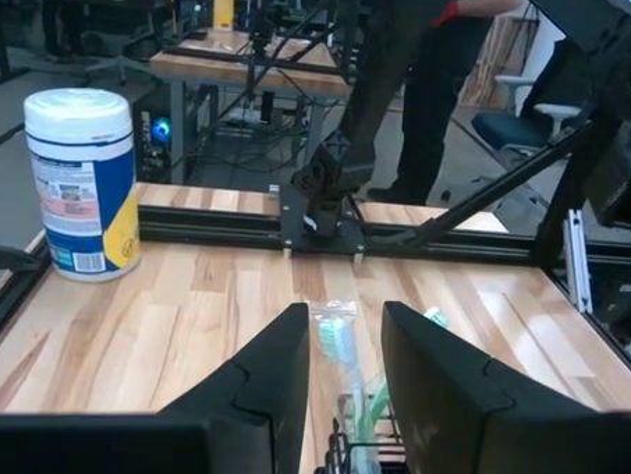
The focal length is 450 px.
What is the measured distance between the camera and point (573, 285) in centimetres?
66.2

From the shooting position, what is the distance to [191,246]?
0.654 metres

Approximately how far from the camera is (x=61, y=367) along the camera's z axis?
0.437m

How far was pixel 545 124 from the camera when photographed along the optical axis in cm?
263.0

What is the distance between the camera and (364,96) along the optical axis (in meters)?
0.542

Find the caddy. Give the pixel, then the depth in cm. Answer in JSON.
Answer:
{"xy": [365, 463], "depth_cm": 30.7}

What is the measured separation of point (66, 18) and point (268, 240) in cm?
433.0

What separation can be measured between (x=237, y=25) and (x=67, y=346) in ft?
7.948

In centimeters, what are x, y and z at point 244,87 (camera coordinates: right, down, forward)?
(-27.7, -58.2, 175.4)

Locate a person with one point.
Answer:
(419,69)

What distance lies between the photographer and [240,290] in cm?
57.9

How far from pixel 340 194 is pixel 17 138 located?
3118mm

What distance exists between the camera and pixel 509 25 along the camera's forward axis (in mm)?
4609

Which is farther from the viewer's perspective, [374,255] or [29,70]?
[29,70]

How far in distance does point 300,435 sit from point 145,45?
4.560 meters

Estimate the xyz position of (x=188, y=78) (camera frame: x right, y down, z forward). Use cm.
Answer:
(-49.1, -61.2, 174.0)

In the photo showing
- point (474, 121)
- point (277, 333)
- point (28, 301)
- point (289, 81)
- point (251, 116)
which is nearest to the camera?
point (277, 333)

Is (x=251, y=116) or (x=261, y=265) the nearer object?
(x=261, y=265)

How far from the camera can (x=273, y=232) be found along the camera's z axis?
2.253 ft
